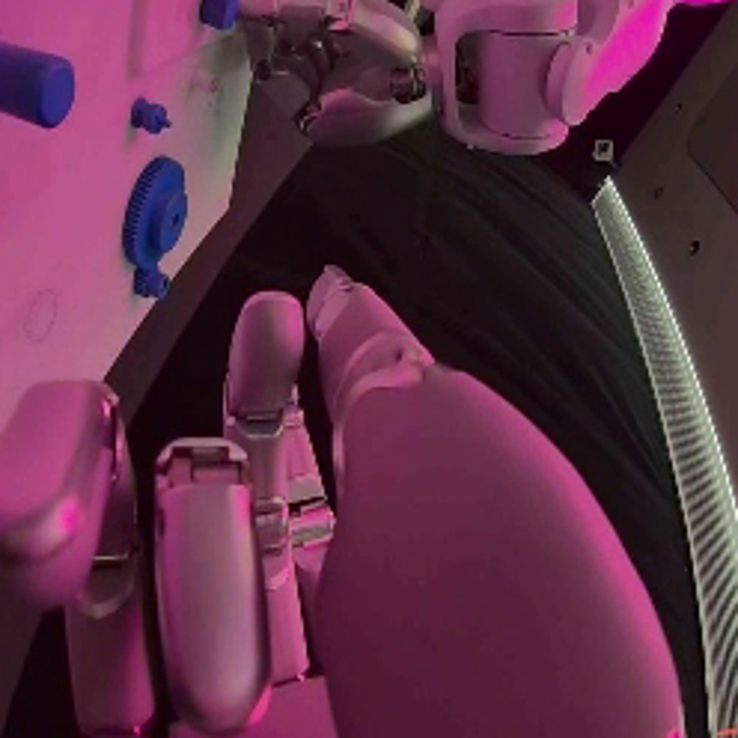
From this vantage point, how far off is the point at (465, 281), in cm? About 115.0 cm from the camera.
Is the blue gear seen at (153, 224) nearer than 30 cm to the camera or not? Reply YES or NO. YES
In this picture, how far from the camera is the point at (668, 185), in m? The point at (668, 185) sits about 1.784 m away.
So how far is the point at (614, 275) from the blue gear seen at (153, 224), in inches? It's about 87.9 in.
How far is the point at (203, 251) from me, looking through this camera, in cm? Looks like 41.2 cm.
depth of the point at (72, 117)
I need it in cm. Somewhere near 14.0 cm.
